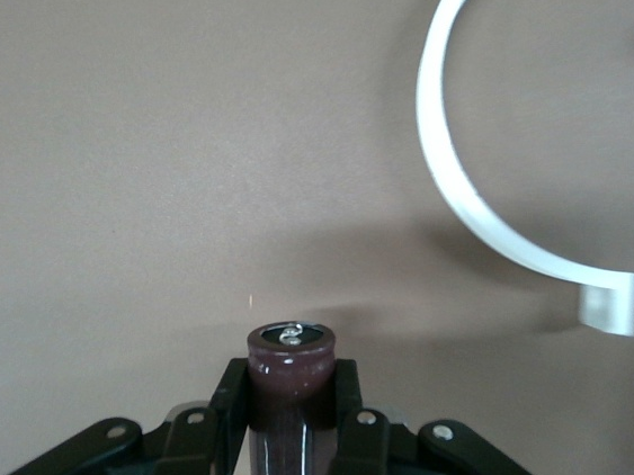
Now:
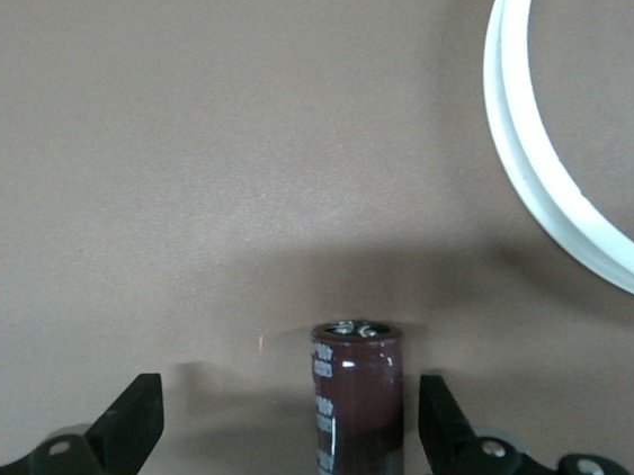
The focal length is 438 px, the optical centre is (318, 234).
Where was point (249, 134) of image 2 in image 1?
[241, 142]
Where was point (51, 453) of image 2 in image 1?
on the gripper
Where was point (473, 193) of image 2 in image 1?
[409, 189]
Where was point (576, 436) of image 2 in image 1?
[480, 368]
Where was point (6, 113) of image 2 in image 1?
[52, 123]
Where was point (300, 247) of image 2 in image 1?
[279, 229]
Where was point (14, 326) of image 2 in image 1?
[64, 288]
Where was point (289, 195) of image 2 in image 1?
[271, 189]
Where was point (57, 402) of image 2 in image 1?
[99, 344]
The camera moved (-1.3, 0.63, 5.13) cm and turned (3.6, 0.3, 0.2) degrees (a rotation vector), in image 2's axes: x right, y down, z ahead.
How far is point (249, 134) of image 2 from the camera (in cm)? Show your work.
Match in image 1: (241, 142)
Lens distortion: small
With the camera's turn undone = (241, 142) rotated by (-3.6, -0.3, -0.2) degrees = (239, 171)
Disparity in y = 171 - 134 = 37 px
Pixels from centre = 171 - 234 = -63 px
Depth = (focal length * move down - pixels from centre * move ahead) / disparity = (438 * 0.63 - (-63) * 5.13) / 37 = (275.94 - (-323.19)) / 37 = 599.13 / 37 = 16.2 cm
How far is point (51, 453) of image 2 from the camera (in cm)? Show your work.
Match in image 1: it moves with the camera, so can't triangulate
Estimated depth ~ 10.2 cm
